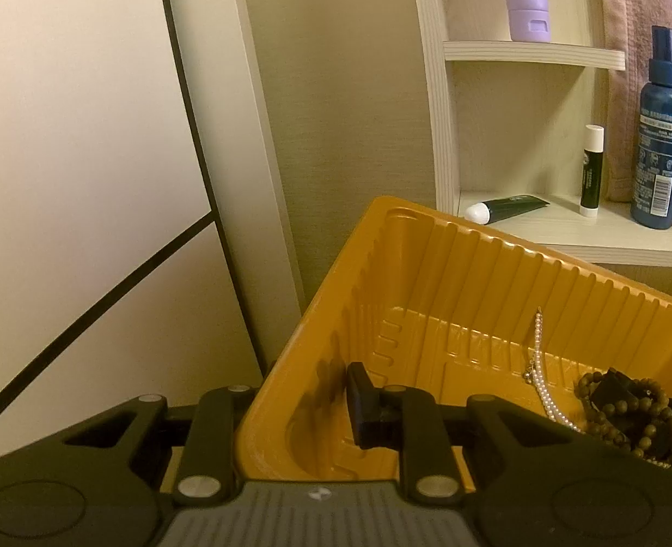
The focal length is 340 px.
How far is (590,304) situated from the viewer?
8.21 inches

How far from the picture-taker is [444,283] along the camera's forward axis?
0.244 metres

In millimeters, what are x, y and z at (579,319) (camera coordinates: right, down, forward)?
(180, 33, 215)

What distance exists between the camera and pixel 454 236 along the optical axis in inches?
9.05

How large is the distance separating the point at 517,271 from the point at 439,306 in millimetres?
63

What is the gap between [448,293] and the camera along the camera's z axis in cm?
24.5

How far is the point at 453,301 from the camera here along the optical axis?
246mm

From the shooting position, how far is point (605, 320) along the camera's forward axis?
0.678ft

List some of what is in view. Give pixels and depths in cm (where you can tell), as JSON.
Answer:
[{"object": "orange plastic tray", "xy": [444, 275], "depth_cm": 24.2}, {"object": "small green tube", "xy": [509, 209]}, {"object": "blue spray bottle", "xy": [658, 144]}]

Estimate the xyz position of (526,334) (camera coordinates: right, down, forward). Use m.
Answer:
(0.142, 0.044, 0.233)

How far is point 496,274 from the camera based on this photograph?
22.9 centimetres

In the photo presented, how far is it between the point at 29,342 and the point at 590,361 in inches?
22.80

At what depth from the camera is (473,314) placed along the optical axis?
9.62 inches
